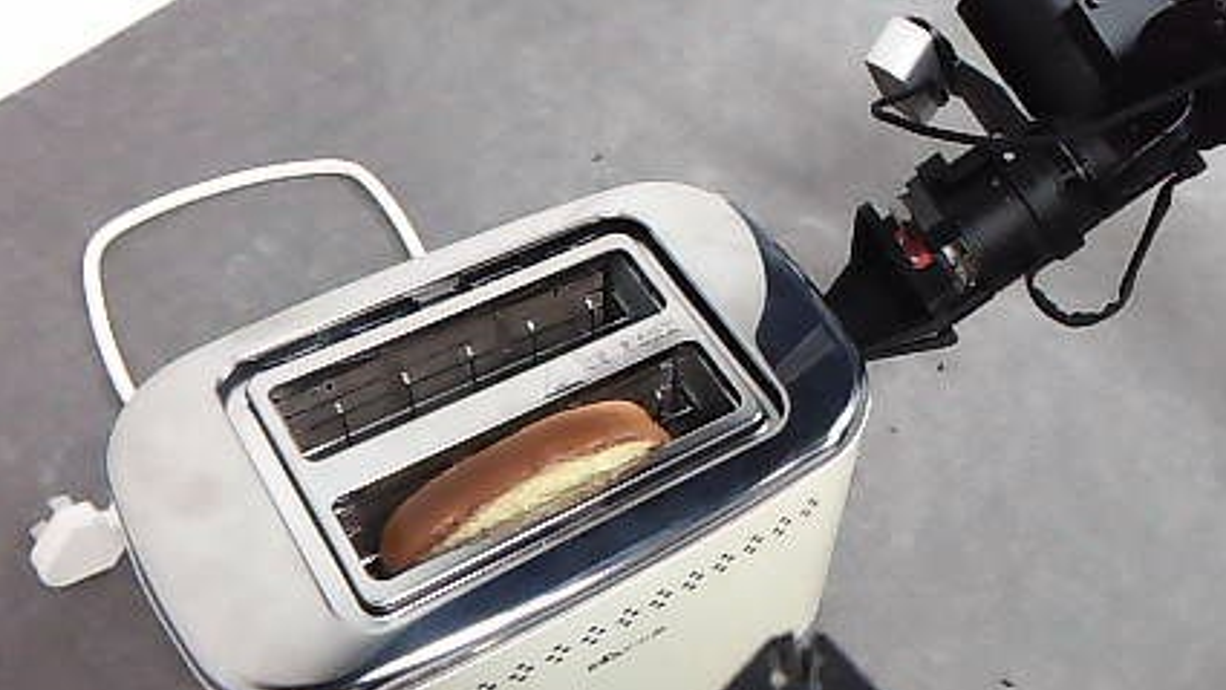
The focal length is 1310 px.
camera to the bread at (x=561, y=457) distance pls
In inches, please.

17.0

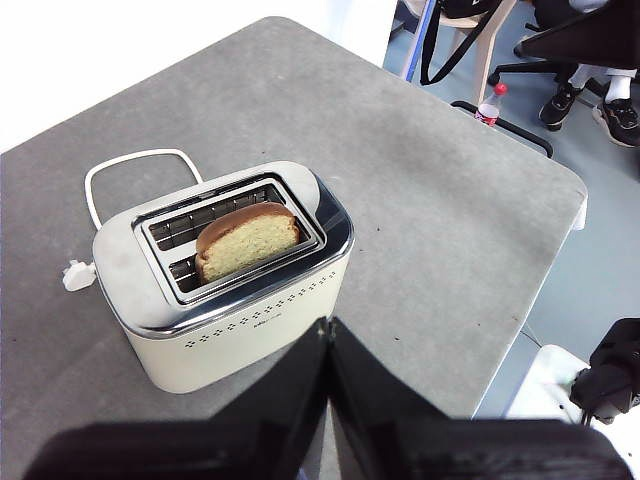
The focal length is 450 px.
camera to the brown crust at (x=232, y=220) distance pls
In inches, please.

16.4

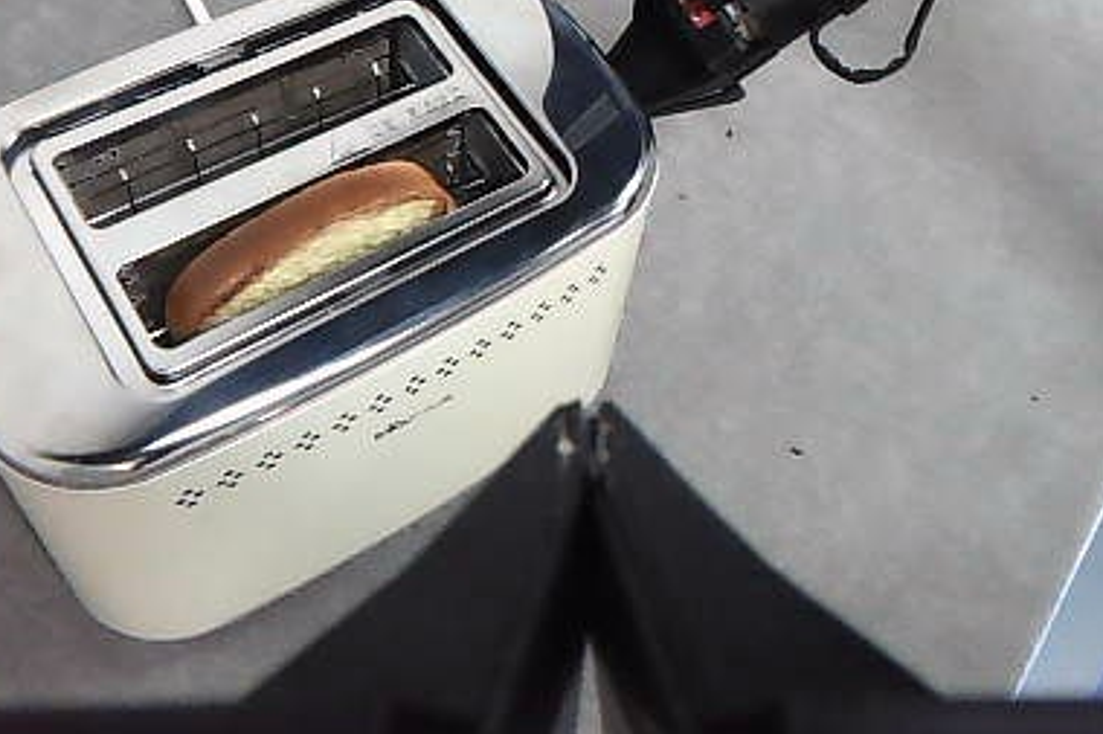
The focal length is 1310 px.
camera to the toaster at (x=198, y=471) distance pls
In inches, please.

15.9

